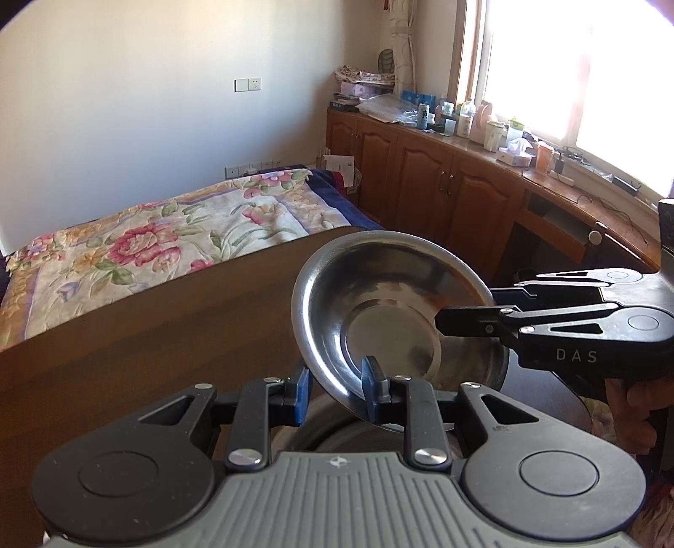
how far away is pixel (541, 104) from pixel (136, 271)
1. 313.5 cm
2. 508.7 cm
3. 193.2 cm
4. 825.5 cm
3. 193.2 cm
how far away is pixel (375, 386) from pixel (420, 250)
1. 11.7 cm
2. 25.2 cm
1. 11.7 cm
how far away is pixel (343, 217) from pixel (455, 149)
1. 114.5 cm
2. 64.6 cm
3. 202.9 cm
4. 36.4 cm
2. 64.6 cm
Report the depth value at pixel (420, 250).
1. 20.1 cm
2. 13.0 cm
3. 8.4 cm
1. 20.1 cm
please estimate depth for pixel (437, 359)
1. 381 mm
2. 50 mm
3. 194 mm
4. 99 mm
3. 194 mm
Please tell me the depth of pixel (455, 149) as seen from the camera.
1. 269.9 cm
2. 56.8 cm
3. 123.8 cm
3. 123.8 cm
